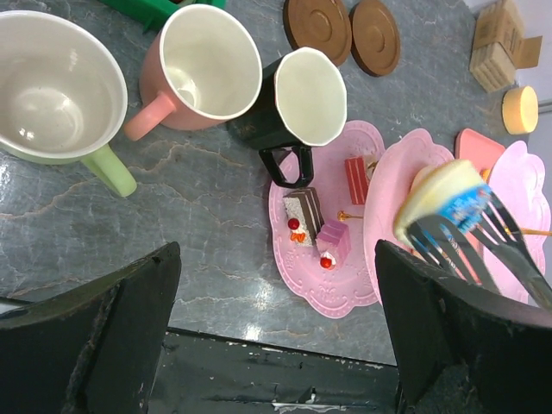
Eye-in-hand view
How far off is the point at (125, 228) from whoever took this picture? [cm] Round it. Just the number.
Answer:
31
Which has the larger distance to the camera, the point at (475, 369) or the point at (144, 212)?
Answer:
point at (144, 212)
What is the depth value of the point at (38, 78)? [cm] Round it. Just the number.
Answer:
25
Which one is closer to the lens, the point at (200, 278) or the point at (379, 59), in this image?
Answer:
point at (200, 278)
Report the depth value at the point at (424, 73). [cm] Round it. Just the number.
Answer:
59
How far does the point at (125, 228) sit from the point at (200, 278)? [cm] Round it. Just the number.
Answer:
9
